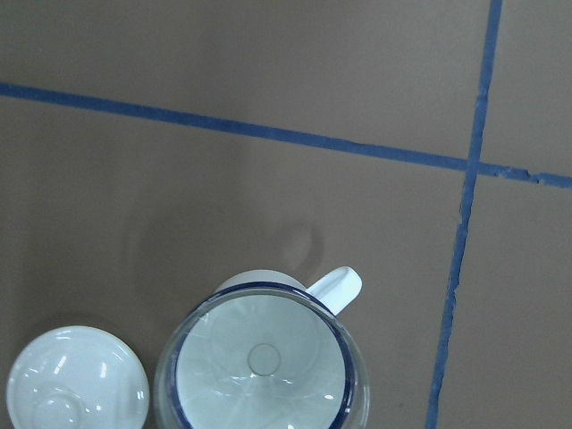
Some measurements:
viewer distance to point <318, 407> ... 245 millimetres
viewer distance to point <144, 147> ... 328 millimetres
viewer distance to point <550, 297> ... 347 millimetres
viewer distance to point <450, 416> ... 347 millimetres
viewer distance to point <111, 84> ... 325 millimetres
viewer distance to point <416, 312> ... 342 millimetres
